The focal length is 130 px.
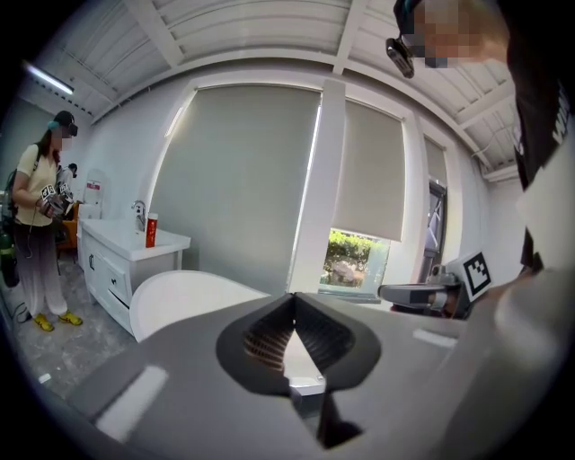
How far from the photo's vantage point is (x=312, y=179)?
0.92 meters

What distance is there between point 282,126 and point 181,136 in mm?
1074

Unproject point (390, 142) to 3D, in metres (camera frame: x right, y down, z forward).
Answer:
(1.038, -0.891, 1.061)

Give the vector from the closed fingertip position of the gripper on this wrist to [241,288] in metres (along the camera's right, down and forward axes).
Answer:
(-0.333, 0.353, 0.718)

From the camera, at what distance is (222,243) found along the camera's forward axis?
1.03m

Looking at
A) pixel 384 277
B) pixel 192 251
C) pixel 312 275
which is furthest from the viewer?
pixel 384 277

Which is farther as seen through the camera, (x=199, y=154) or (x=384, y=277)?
(x=384, y=277)

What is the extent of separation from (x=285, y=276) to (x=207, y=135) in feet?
4.88

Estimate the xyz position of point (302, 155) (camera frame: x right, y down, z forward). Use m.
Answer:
(0.105, -0.613, 1.056)

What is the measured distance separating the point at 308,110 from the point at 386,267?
70.20 inches

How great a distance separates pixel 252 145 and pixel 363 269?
1614 mm

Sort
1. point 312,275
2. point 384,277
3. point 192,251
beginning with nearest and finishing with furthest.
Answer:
point 312,275
point 192,251
point 384,277

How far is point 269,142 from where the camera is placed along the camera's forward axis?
3.432 ft

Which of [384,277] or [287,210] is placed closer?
[287,210]

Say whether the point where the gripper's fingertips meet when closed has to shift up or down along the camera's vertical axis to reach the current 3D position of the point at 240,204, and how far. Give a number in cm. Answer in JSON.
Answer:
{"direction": "up", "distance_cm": 24.6}

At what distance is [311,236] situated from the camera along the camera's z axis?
35.77 inches

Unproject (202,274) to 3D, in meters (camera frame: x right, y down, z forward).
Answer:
(-0.564, 0.300, 0.758)

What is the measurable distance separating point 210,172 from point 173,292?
0.96 meters

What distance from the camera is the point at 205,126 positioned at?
102.4 centimetres

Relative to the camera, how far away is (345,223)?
1.04 m

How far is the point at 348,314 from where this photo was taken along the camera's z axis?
0.06 m

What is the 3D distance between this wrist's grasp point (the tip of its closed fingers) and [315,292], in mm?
907

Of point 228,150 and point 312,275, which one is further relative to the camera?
point 228,150

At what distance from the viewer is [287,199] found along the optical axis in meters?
1.05

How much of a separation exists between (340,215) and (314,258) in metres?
0.42

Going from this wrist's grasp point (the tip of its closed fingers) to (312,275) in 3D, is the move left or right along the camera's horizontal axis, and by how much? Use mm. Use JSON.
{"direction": "right", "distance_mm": 147}

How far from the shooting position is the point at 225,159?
1.03 metres
